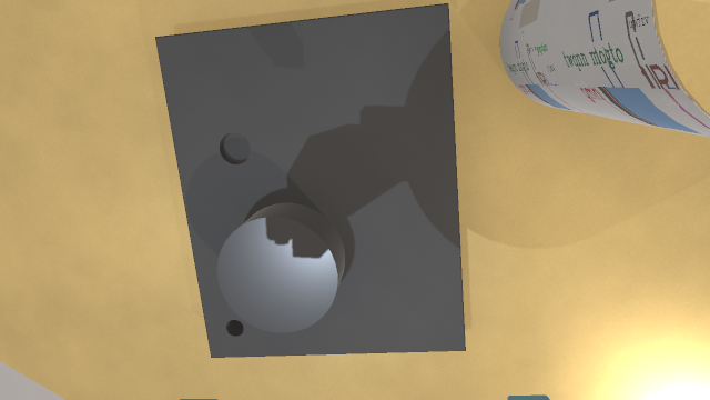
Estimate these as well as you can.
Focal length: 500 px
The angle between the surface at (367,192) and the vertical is 90°.
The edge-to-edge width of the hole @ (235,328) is 0.8 centimeters.
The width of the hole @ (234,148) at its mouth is 1.3 centimeters.
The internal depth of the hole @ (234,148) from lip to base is 0.4 centimeters.
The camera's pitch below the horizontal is 75°.
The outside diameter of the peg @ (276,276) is 4.6 centimeters.
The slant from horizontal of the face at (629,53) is 90°.
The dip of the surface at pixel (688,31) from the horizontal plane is 45°.
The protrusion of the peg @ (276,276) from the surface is 2.2 centimeters.
